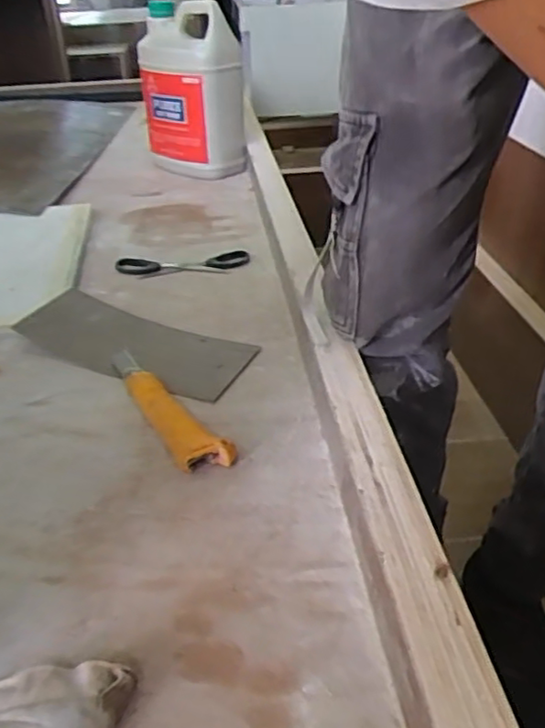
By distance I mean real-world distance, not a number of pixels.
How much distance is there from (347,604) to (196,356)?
29.4 centimetres

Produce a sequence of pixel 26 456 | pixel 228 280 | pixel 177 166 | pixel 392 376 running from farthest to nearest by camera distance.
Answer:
pixel 177 166 > pixel 228 280 > pixel 392 376 > pixel 26 456

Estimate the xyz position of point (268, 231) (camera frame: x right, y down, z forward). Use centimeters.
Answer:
(-0.5, -17.5, 84.5)

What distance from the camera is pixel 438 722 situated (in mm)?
266

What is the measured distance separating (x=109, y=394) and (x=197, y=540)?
18.2cm

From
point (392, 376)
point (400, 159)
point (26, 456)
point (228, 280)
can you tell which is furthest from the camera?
point (228, 280)

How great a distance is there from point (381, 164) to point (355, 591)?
0.279 m

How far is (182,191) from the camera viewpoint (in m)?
1.046

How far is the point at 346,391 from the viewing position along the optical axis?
469 millimetres

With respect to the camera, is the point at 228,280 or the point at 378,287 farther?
the point at 228,280

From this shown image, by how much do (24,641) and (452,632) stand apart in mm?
230

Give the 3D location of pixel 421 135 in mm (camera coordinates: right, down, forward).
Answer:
(98, -150, 427)

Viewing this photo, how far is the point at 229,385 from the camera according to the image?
0.553m

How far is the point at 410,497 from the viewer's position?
1.241 ft

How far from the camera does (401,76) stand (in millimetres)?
418

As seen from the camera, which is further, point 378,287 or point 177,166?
point 177,166

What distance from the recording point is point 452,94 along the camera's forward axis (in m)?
0.414

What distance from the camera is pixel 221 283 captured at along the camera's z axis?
727 mm

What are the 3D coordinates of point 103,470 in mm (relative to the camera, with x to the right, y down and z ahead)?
(-127, 80, 468)

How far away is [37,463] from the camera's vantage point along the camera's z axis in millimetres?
474

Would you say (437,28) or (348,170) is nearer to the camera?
(437,28)

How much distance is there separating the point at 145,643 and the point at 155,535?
8.3 centimetres

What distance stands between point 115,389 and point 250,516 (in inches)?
7.46
